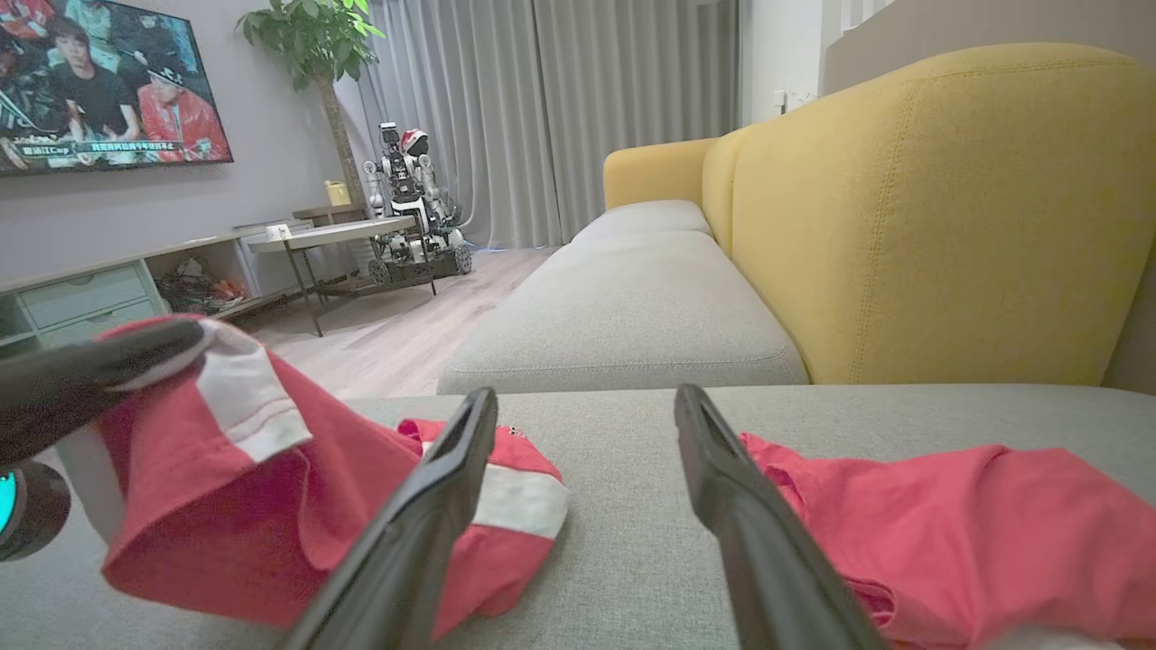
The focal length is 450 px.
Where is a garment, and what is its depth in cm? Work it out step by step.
Pixel: (178, 123)
Edge pixels: (142, 123), (218, 121)
Span in pixels = √((218 - 142)² + (123 - 121)²) = 76 px
Physical span ≈ 35.8 cm
Distance from the camera = focal length · physical span / span in pixels = 450 · 35.8 / 76 = 212.0 cm
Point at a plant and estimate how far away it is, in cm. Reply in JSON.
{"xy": [311, 30], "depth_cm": 275.8}
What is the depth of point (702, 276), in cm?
89.1
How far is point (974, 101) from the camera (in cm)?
41.1
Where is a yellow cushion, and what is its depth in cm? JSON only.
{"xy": [945, 192], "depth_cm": 43.7}
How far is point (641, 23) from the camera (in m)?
3.093
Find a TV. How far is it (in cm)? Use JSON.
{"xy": [106, 93], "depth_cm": 181.9}
